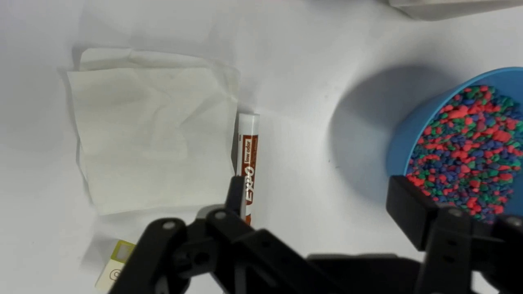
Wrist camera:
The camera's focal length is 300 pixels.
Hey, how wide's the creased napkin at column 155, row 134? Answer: 12.2cm
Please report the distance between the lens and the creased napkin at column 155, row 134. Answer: 25.1cm
